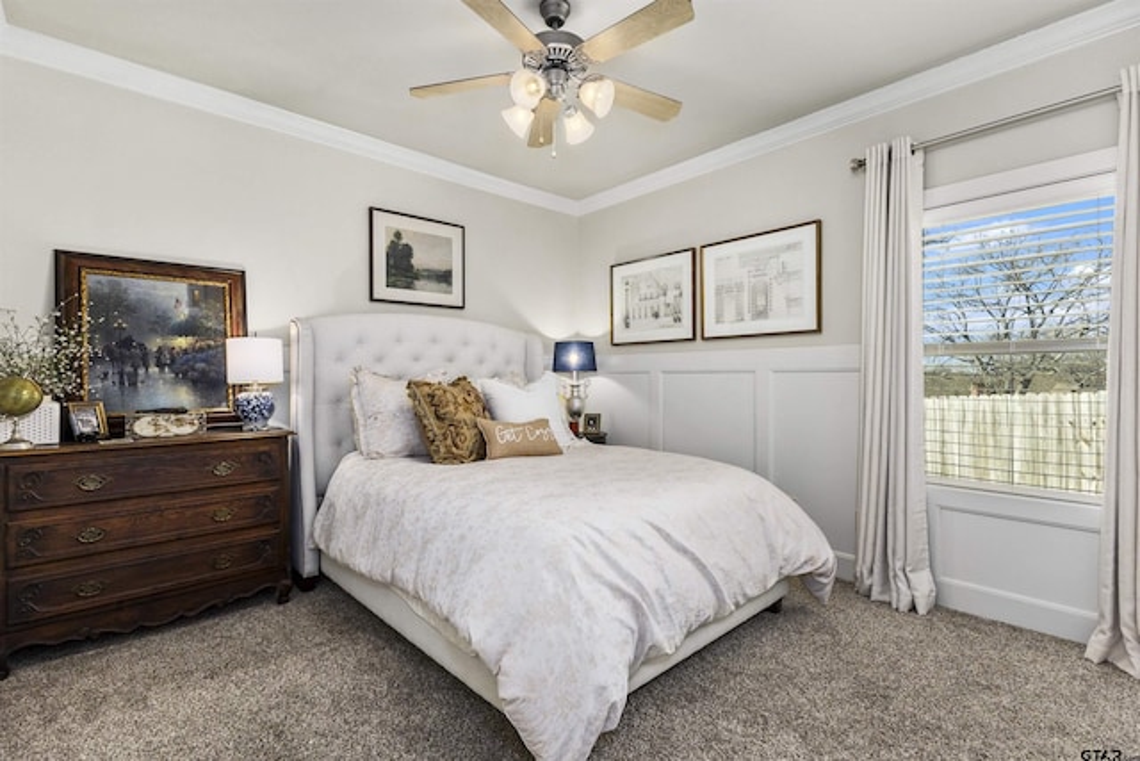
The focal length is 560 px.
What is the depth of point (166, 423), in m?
2.541
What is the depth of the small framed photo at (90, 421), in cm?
239.1
